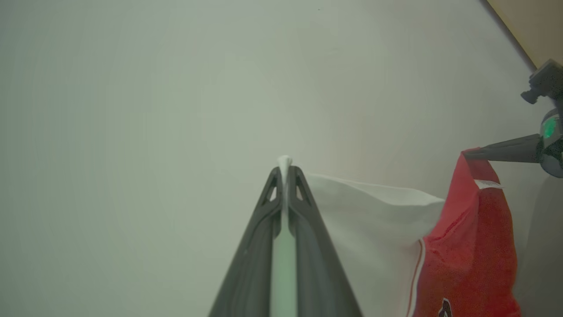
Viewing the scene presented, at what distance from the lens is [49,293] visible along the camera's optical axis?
0.231 meters

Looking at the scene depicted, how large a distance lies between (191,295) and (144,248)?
9.2 cm

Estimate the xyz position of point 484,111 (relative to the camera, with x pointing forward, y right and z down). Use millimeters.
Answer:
(616, 603, -172)

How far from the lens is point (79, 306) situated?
23.3cm

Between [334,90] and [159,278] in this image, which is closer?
[159,278]

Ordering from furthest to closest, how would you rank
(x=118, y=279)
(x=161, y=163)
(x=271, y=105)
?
(x=271, y=105), (x=161, y=163), (x=118, y=279)

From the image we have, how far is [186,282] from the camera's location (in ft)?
0.886

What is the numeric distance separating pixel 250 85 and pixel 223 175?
190 mm

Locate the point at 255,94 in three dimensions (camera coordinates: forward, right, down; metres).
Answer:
(0.415, -0.053, -0.144)

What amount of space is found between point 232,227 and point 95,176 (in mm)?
223

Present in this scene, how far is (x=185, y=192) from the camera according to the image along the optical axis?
334 mm

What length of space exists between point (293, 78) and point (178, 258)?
1.251 ft

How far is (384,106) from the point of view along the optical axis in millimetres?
486

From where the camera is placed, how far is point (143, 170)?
1.087 ft

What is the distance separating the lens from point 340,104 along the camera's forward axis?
17.78 inches

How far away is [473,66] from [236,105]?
2.439 ft

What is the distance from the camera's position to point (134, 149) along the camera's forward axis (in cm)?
33.9

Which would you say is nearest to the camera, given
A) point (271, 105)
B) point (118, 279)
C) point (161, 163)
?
point (118, 279)

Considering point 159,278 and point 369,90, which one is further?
point 369,90

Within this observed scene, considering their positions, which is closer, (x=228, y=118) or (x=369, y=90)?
(x=228, y=118)

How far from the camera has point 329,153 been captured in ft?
1.320

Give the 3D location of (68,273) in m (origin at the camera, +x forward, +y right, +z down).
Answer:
(0.262, -0.279, 0.137)

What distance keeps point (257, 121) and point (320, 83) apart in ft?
0.551
